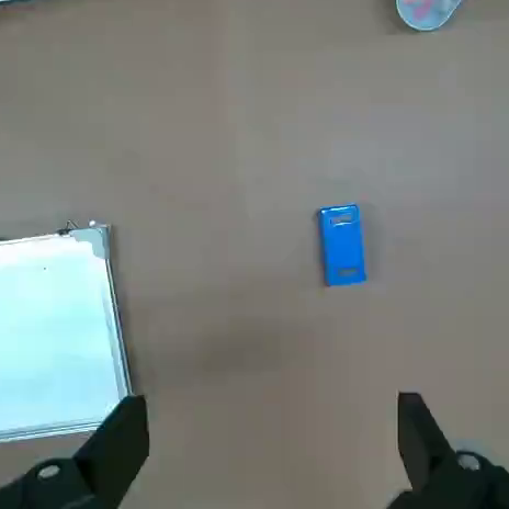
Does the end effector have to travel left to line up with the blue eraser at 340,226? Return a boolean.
False

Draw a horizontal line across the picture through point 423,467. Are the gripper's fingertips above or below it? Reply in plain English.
The gripper's fingertips appear above point 423,467 in the picture.

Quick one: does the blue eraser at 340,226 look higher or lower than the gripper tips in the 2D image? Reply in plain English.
The blue eraser at 340,226 is higher in the 2D image.

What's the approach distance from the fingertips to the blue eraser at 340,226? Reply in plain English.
Depth-wise, along the approach, the blue eraser at 340,226 lies in front of the fingers by 430 mm.

